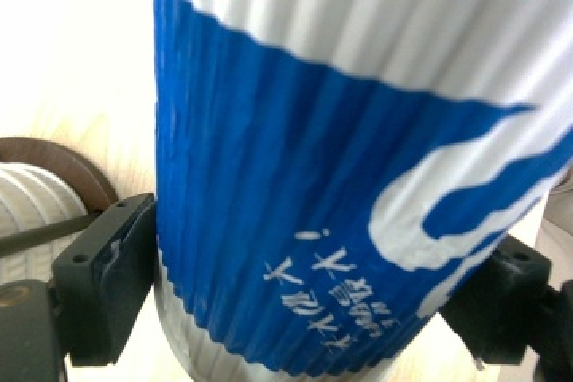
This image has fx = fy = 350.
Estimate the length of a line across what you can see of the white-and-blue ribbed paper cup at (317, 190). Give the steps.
Physical span ≈ 6.1 cm
Endpoints: (158, 190), (546, 190)
Span in the image = 546 − 158 = 388 px
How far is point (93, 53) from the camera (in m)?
0.19
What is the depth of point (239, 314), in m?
0.07
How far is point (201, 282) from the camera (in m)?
0.07
